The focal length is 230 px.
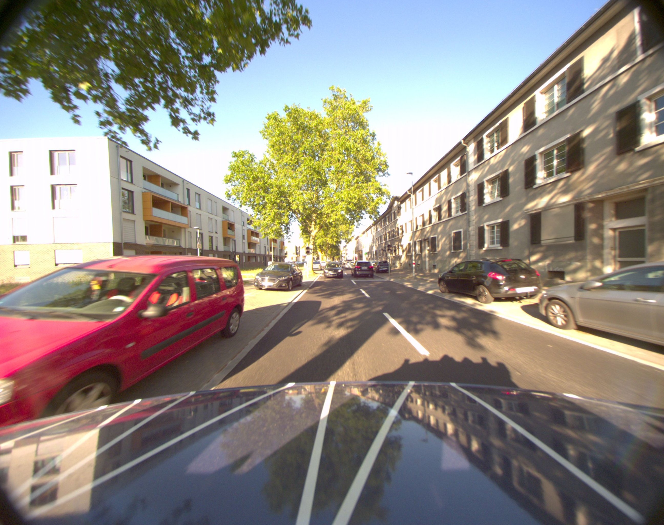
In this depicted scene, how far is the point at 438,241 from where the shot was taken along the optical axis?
72.1 ft

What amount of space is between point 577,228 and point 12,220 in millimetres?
40085

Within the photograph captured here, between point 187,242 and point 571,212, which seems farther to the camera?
point 187,242

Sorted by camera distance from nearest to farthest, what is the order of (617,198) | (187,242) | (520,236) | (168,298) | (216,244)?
(168,298), (617,198), (520,236), (187,242), (216,244)

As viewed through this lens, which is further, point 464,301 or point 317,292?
point 317,292

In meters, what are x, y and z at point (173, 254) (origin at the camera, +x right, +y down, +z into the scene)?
(-20.91, -1.39, 30.50)

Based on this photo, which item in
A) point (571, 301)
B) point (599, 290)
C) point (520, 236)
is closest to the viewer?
point (599, 290)

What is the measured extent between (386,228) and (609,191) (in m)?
34.9

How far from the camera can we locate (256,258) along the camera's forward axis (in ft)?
197

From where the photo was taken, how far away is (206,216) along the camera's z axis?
3653 cm

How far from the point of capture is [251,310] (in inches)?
311

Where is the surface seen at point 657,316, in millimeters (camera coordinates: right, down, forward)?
(4591, 723, 3305)

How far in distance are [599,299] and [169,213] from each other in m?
33.5

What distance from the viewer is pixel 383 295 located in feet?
36.2

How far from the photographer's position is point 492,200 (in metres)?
14.8

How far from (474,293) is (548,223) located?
20.1 feet

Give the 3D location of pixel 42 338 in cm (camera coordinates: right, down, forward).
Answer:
(-271, 68, 218)

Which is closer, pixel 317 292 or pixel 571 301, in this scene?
pixel 571 301

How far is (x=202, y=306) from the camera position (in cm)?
373

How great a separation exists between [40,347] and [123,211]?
1073 inches

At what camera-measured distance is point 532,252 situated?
11269mm

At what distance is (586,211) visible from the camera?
8841mm

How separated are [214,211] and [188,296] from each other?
4057 cm
